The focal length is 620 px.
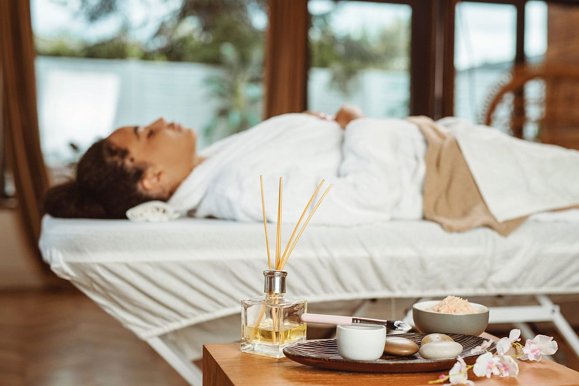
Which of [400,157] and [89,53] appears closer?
[400,157]

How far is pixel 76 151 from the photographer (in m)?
3.81

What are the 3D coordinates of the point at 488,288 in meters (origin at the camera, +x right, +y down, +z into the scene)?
(0.58, 0.28, 1.84)

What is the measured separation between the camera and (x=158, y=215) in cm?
191

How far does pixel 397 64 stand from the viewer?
15.0 feet

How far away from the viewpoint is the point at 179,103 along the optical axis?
425 centimetres

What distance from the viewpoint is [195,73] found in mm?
4262

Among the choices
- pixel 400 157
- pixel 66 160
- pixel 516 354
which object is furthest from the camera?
pixel 66 160

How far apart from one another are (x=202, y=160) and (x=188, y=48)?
2213 mm

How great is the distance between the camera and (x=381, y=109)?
4.54 metres

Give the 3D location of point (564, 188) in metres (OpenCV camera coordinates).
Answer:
(0.91, -0.01, 2.07)

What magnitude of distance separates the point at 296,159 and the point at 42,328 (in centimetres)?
161

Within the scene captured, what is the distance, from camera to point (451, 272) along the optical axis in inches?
71.3

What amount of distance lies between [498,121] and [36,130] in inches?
120

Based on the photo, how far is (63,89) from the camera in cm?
408

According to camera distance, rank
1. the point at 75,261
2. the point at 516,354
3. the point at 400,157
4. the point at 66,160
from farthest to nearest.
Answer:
the point at 66,160 > the point at 400,157 > the point at 75,261 > the point at 516,354

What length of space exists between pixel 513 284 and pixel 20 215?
3.08 meters

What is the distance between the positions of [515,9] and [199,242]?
385 cm

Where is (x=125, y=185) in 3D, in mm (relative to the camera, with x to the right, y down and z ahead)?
(-519, -25, 1972)

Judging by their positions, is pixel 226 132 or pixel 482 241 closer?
pixel 482 241

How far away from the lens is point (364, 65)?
4.51m

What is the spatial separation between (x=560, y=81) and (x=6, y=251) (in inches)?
149

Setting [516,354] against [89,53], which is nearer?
[516,354]
